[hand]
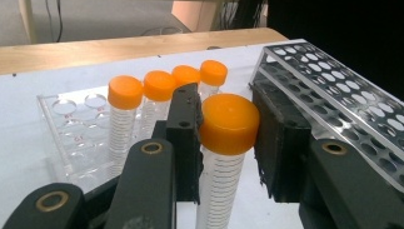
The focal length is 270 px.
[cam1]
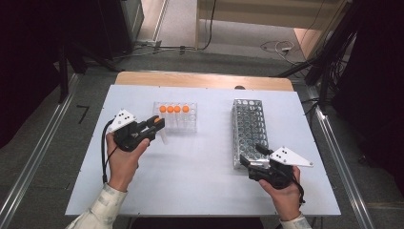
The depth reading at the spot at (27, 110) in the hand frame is 284 millimetres.
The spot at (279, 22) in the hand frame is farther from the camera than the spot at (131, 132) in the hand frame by 1276 millimetres.
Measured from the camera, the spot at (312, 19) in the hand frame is 1279 millimetres away.
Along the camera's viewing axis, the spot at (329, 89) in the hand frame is 330 millimetres out.
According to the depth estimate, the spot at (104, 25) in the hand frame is 1906 millimetres from the camera.
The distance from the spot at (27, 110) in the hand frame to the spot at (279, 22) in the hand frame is 1413 millimetres.
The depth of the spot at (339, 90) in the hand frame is 330 millimetres.
